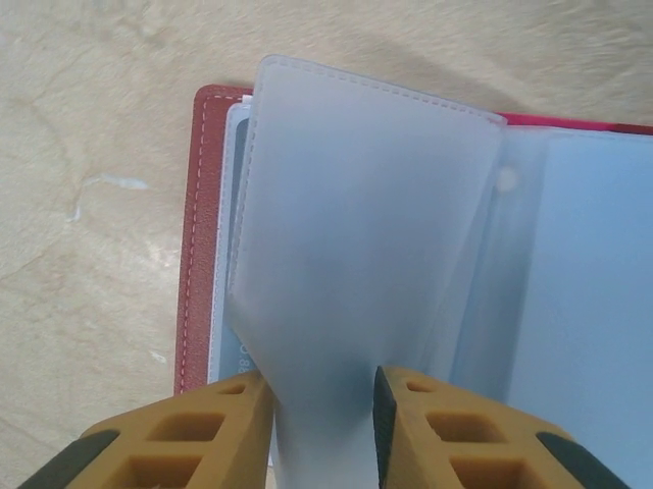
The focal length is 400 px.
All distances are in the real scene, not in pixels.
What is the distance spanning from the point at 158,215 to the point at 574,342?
4.53 inches

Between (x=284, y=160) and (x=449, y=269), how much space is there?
1.94 inches

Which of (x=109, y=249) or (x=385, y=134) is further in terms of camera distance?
(x=109, y=249)

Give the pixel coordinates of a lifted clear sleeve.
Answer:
(356, 225)

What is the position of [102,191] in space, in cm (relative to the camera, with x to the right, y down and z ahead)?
(-6.6, -1.5, 11.8)

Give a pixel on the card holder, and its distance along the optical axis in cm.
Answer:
[192, 255], 11.2 cm

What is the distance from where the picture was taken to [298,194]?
0.286 feet

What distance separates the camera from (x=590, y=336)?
0.10 metres

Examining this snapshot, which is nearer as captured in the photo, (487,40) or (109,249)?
(487,40)

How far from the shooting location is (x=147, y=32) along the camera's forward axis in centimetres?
11.1

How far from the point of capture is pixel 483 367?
0.340 feet

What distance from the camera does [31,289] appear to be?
4.96 inches

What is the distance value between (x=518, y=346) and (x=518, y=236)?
0.090 feet

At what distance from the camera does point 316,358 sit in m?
0.09

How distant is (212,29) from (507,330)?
111 mm

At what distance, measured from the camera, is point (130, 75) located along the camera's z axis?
0.370ft

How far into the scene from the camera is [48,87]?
11.7 cm

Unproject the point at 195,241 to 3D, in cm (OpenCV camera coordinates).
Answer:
(-3.6, 0.0, 11.2)
